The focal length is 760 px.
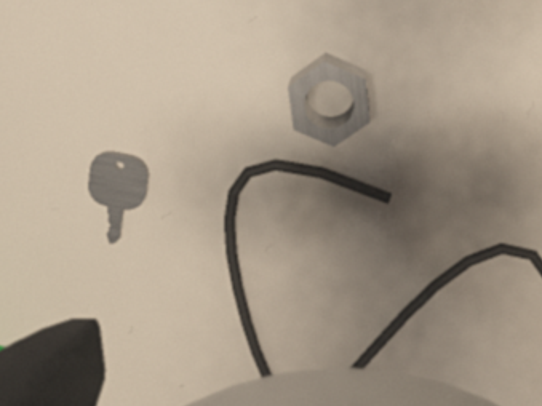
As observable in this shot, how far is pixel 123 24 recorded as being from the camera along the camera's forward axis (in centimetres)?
32.2

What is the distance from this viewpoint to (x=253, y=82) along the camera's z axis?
1.069ft

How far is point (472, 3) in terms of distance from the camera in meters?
0.30

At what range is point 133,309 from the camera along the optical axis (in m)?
0.38

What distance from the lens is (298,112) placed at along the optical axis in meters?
0.31

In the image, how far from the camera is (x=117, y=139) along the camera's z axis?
0.34 m

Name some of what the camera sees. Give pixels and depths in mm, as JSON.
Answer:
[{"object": "key", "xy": [117, 186], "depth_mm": 349}, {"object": "nut", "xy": [317, 120], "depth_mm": 319}]

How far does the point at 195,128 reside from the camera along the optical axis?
0.34m
